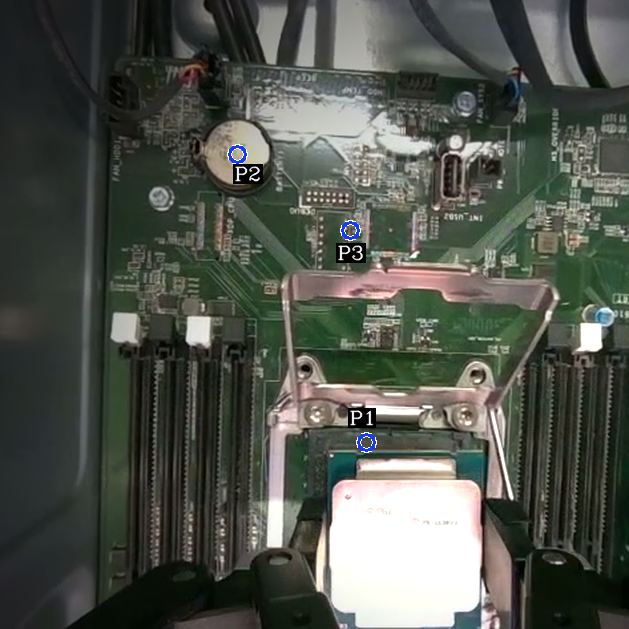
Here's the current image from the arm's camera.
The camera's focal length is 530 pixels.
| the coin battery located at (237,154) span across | 0.022 m. |
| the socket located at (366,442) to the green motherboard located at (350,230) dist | 0.067 m. |
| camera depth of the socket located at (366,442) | 0.158 m. |
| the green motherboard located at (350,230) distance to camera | 0.170 m. |
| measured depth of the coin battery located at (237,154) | 0.161 m. |
